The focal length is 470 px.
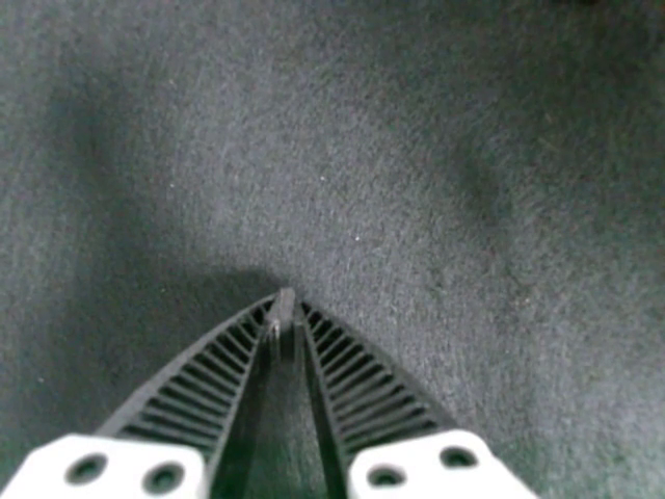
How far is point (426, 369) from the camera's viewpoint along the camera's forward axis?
13.1cm

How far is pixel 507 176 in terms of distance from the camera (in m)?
0.128

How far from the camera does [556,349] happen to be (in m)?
0.125

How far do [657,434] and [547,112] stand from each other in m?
0.087

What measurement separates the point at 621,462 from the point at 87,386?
6.05 inches

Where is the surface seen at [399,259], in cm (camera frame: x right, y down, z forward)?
(2.2, 0.5, 13.2)

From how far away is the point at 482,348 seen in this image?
12.8 centimetres

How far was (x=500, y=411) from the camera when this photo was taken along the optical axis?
12.7cm

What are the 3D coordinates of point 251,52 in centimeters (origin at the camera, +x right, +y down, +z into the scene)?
(-2.1, -5.7, 14.1)

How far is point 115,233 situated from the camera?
148mm

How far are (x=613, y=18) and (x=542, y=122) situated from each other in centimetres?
3.2

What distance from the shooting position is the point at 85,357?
14.9 cm

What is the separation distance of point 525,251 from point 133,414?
101 mm

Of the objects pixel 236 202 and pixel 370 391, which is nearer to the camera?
pixel 370 391

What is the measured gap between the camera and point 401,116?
0.133 metres

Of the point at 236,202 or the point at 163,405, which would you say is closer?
the point at 163,405

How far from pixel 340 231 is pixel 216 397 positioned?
6.1 cm

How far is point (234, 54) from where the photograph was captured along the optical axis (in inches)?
5.58

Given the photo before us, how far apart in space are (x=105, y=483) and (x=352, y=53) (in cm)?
11.8

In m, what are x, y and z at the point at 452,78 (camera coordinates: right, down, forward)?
(0.036, -0.045, 0.130)

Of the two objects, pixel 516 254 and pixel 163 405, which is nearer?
pixel 163 405
